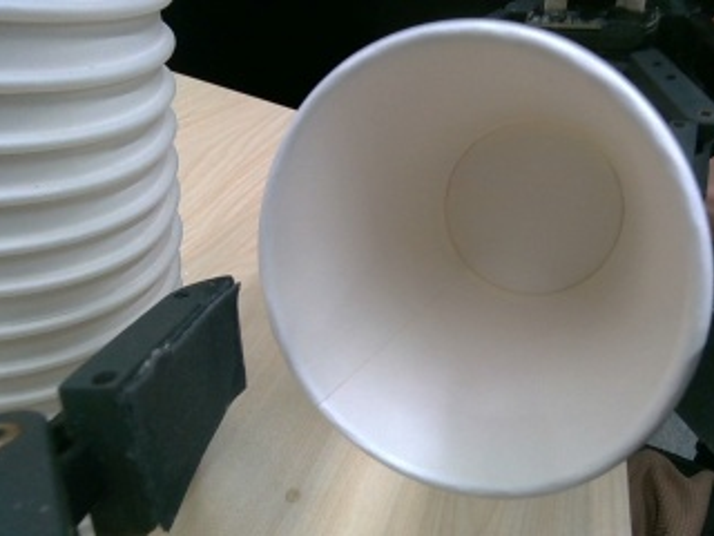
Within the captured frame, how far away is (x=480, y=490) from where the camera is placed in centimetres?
9.2

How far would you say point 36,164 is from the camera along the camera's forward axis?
10.6cm

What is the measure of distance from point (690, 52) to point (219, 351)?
7.03 inches

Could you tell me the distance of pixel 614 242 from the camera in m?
0.138

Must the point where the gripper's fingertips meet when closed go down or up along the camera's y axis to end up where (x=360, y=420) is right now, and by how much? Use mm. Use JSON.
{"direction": "down", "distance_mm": 26}

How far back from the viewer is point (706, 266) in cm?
6.8

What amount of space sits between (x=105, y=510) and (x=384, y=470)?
6.73 inches

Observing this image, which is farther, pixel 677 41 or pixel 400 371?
pixel 677 41

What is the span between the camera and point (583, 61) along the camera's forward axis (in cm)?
6.9

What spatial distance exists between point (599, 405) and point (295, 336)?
65 millimetres

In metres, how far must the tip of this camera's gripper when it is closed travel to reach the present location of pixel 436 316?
0.028

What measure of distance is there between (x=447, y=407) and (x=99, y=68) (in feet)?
0.347

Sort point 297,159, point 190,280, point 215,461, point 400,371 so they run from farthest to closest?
point 190,280, point 215,461, point 400,371, point 297,159

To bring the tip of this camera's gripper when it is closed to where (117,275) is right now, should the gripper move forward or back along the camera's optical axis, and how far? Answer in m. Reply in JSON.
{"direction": "forward", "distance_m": 0.022}

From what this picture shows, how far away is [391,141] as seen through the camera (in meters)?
0.112

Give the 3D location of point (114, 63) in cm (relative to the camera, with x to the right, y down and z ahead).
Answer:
(-5.2, -4.4, 10.9)

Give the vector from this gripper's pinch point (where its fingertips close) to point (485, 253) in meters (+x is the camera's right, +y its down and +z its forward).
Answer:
(0.023, -0.012, 0.045)

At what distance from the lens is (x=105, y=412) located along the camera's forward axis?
2.69 inches

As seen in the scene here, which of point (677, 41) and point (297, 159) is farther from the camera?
point (677, 41)

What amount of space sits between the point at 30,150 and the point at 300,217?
55 mm

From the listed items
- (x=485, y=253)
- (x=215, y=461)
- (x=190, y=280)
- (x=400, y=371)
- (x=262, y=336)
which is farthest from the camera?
(x=190, y=280)

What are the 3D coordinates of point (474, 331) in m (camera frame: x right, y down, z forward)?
(0.034, 0.018, 0.137)

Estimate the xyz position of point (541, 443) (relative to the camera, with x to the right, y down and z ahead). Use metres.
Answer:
(0.037, 0.035, 0.095)

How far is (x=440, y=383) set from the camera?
11.9cm

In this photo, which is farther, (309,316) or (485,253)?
(485,253)

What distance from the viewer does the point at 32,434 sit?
0.067 metres

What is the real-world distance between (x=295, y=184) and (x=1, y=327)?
0.265 ft
